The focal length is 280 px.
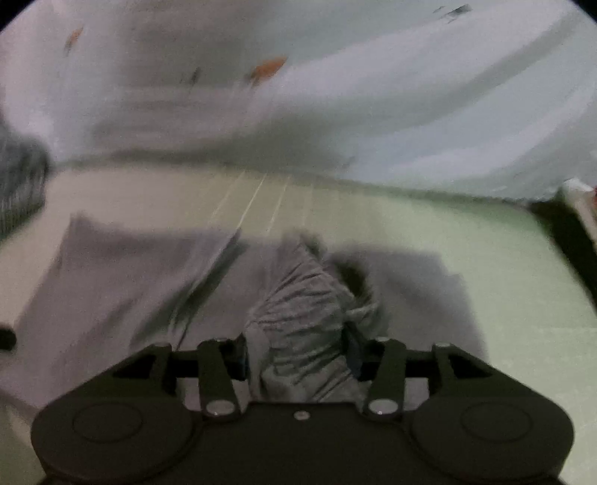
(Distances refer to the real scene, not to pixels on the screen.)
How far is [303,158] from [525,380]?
0.402m

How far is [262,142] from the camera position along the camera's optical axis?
0.386 metres

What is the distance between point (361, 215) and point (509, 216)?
1.080 ft

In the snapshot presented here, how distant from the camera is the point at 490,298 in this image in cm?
25.8

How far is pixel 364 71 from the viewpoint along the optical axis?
0.291 meters

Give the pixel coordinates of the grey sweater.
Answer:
(299,310)

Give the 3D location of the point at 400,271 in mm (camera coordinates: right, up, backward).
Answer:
(95, -11, -266)

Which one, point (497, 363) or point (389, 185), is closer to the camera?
point (497, 363)

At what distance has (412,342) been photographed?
0.623ft

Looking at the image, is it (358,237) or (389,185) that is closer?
(358,237)

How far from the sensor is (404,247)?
0.306m

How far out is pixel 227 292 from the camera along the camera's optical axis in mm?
199

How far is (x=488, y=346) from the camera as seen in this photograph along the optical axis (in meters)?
0.209

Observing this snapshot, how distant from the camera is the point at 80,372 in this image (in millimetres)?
139

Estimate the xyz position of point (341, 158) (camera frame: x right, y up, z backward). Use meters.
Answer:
(0.053, 0.149, -0.386)

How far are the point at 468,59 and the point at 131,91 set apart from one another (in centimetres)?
51.0

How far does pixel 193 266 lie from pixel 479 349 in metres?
0.261

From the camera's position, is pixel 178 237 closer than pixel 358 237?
Yes
